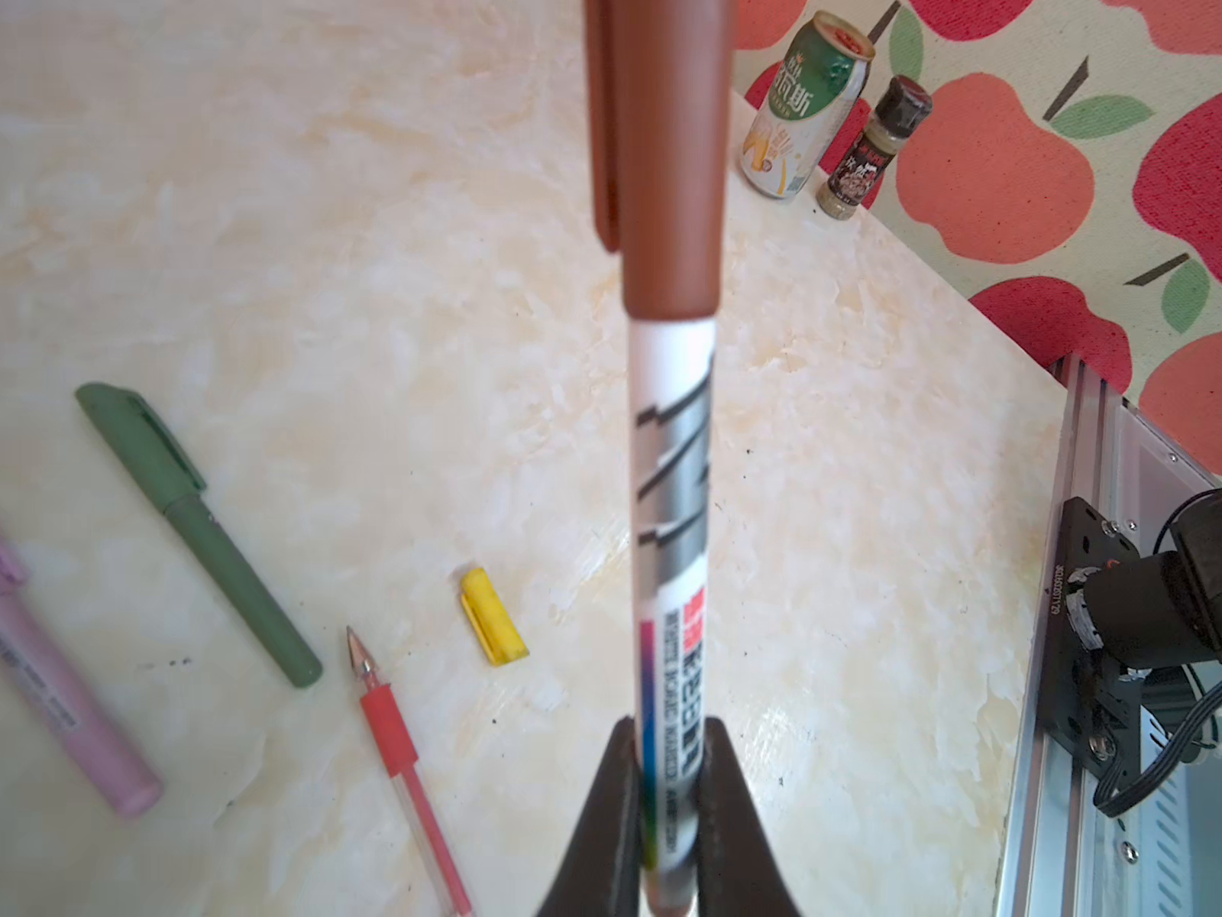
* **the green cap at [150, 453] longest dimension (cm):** 5.6
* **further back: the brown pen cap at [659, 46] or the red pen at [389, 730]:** red pen
